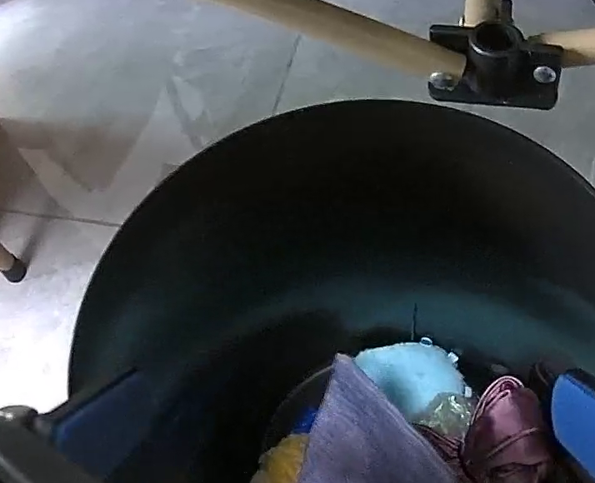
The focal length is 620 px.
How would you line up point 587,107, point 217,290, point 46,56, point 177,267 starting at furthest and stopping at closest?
point 46,56 → point 587,107 → point 217,290 → point 177,267

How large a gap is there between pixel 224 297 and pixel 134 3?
0.60m

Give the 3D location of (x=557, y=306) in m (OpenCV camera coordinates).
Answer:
(0.128, 0.033, 0.287)

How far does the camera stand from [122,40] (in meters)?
0.74

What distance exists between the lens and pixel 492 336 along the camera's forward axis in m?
0.38

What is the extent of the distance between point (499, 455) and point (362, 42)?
246mm

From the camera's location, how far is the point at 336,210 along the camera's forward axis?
31.7 centimetres

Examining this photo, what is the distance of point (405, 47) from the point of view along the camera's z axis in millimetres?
211

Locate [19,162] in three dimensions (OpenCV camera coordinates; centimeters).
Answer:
(-32.4, -8.9, 66.5)

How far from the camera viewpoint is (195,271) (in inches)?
11.47

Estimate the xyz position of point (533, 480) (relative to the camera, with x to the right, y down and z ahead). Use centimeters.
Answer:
(13.0, 13.5, 31.1)

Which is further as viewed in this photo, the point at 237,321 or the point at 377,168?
the point at 237,321

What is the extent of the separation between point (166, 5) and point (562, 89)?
508 mm

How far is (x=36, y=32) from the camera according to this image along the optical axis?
786 millimetres

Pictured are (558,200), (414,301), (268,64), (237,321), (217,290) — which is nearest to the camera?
(558,200)

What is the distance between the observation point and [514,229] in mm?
285

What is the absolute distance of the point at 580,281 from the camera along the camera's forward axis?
0.26 meters

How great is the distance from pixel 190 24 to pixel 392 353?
1.646 ft

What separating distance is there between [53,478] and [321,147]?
0.22 metres

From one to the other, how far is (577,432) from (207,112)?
0.59 meters

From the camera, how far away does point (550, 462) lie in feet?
1.01

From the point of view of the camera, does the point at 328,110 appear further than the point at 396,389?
No

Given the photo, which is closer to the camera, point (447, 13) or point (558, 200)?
point (558, 200)
